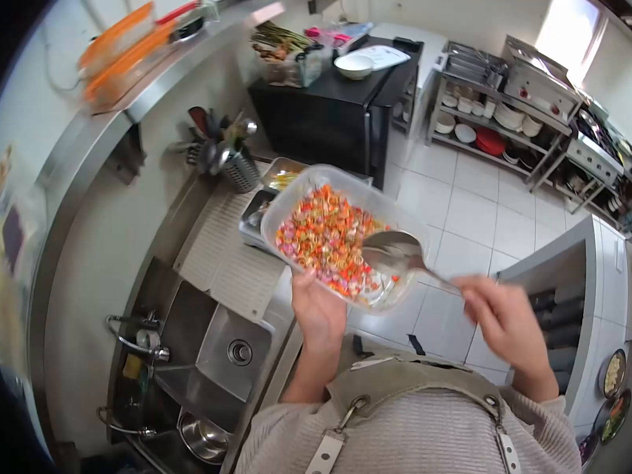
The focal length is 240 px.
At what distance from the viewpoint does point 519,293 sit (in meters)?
0.169

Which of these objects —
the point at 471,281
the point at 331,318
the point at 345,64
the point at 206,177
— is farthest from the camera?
the point at 206,177

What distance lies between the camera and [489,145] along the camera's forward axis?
1461 millimetres

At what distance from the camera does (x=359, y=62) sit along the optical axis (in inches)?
21.36

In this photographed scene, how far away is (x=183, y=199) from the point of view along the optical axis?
767 mm

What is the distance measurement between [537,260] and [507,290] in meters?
1.208

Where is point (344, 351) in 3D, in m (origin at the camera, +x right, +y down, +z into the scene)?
(0.074, 0.322, 0.624)

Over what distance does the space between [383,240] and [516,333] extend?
160mm

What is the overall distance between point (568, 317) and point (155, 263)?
1.948m

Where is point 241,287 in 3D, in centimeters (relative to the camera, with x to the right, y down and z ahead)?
(-23.3, 15.6, 71.6)

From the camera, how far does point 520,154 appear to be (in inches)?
52.93

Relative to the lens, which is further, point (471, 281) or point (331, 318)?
point (331, 318)

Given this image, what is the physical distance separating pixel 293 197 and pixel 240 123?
48.0 centimetres

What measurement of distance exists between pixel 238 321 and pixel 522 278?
59.17 inches

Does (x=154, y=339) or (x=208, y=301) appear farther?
(x=208, y=301)

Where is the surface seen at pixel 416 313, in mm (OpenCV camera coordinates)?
(582, 458, 1287)

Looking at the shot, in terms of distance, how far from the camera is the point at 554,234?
4.122ft

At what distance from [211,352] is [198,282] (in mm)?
427

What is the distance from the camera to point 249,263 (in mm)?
743

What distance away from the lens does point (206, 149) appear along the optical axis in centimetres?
55.0

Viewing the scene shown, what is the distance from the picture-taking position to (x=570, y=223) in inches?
48.63

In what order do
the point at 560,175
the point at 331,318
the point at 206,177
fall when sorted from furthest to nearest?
the point at 560,175 → the point at 206,177 → the point at 331,318
